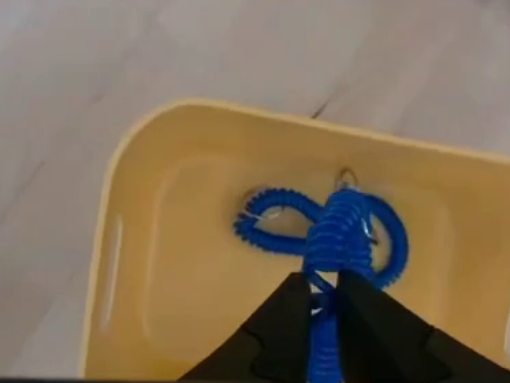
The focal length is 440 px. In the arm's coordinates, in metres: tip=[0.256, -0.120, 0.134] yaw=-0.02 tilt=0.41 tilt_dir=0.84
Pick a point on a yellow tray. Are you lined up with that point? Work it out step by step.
Yellow tray: at (182, 279)
Where the gripper would land: (217, 239)
Offset right in the picture ≈ -0.019 m
Offset up in the picture ≈ -0.021 m
Picture right, in the arm's axes = (cos(yaw), sin(yaw)) = (cos(-0.02), sin(-0.02)) = (1.000, -0.020)
Picture up, in the arm's axes = (-sin(yaw), cos(yaw)) = (0.020, 1.000)
Move = offset right × picture right + offset up × picture up = -0.019 × (1.000, -0.020) + (-0.021) × (0.020, 1.000) = (-0.019, -0.021) m
Target = tip + move = (0.256, -0.120) + (-0.019, -0.021) = (0.237, -0.141) m
Distance to move = √((-0.019)² + (-0.021)²) = 0.028 m
Lined up (within 0.02 m)? 0.028 ≥ 0.02, so no
